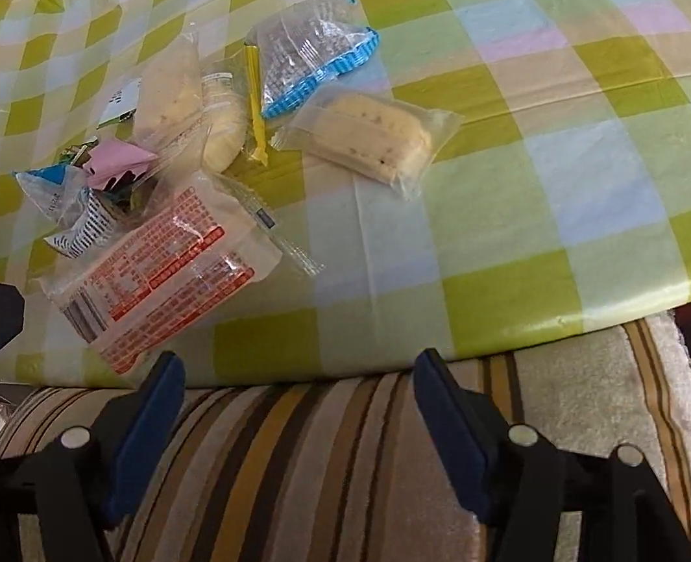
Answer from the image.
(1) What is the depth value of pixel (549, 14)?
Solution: Around 181 millimetres.
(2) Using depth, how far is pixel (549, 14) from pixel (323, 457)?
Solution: Around 264 millimetres.
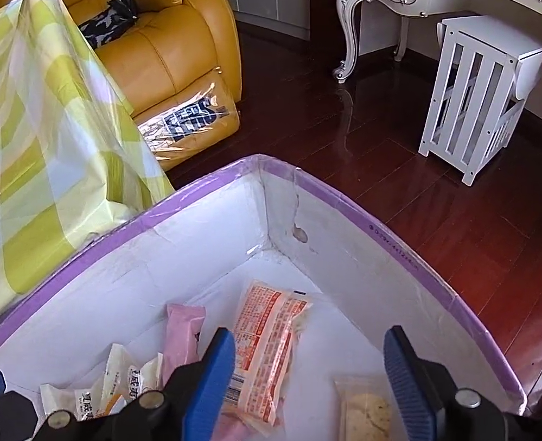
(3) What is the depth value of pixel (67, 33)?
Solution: Around 255 millimetres.
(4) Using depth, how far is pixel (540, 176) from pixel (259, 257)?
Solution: Around 1223 millimetres.
